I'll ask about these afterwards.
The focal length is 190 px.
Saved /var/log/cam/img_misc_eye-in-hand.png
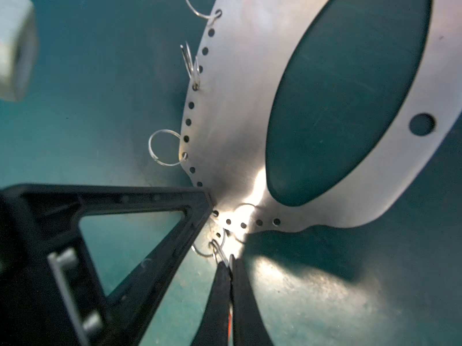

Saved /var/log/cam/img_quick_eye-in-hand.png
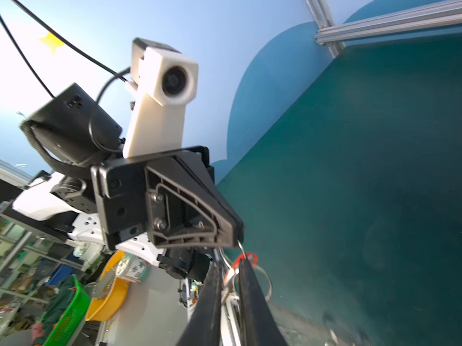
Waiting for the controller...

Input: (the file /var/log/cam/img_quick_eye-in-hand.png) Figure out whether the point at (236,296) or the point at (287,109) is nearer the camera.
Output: the point at (236,296)
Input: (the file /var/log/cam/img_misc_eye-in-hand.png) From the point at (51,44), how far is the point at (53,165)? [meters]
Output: approximately 0.098 metres
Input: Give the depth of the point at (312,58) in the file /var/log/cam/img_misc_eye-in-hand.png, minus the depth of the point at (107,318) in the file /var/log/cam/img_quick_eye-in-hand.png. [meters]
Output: -0.647 metres
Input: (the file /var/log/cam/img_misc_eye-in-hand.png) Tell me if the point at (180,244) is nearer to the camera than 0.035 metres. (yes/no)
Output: no
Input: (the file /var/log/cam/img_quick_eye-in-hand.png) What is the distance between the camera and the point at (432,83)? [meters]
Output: approximately 0.389 metres
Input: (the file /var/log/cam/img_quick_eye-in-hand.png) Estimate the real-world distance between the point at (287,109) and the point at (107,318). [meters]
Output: approximately 0.968 metres
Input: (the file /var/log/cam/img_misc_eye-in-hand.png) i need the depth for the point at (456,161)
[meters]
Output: approximately 0.081 metres
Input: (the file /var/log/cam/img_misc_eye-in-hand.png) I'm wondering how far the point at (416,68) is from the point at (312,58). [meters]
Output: approximately 0.041 metres
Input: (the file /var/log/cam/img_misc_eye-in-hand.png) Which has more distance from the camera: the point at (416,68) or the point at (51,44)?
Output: the point at (51,44)
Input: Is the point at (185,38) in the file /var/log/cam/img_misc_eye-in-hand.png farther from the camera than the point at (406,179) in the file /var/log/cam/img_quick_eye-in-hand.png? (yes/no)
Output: no
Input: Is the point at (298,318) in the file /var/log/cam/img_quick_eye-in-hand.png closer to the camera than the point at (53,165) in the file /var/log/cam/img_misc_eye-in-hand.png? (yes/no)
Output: no
